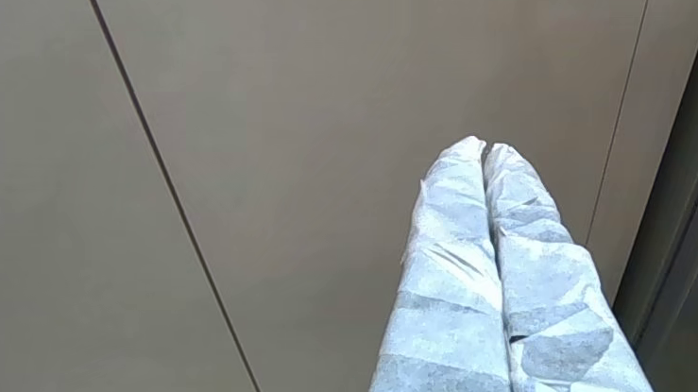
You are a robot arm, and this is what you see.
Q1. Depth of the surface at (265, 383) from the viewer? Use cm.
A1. 90.9 cm

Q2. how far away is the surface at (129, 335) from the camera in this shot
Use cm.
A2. 79.2 cm

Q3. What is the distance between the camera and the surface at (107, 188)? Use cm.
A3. 61.8 cm

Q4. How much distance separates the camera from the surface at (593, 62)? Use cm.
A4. 55.4 cm

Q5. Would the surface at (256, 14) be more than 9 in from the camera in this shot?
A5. Yes

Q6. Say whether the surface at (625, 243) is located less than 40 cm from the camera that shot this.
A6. No

